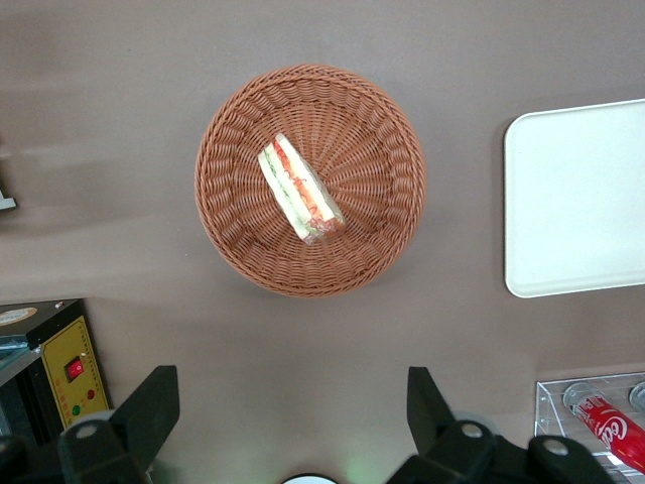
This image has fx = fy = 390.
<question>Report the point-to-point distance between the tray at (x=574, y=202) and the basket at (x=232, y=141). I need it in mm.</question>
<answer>486 millimetres</answer>
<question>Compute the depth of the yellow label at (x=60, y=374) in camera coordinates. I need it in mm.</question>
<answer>524 millimetres</answer>
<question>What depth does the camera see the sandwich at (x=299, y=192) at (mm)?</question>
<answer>452 millimetres</answer>
